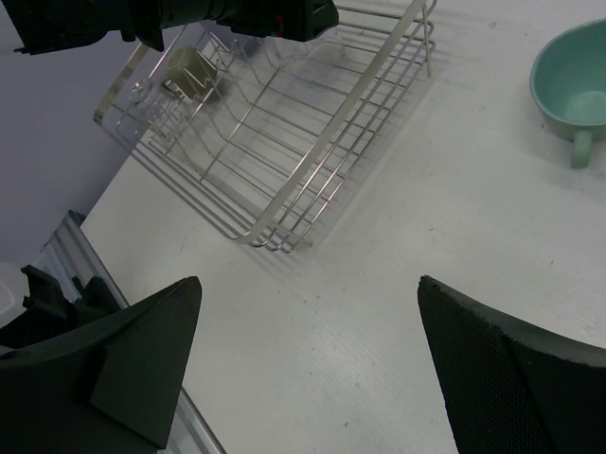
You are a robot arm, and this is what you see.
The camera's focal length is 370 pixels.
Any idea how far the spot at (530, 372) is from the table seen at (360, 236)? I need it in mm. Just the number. 317
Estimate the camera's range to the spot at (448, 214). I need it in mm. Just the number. 351
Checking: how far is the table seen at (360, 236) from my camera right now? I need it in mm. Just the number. 388
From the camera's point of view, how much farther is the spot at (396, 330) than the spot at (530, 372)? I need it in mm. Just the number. 267
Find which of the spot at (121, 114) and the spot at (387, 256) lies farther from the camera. spot at (121, 114)
